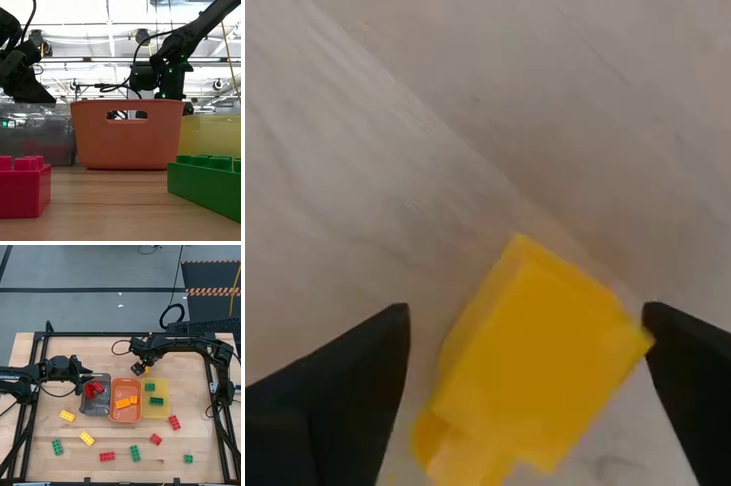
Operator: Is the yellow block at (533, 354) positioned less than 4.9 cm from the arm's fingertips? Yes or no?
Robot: yes
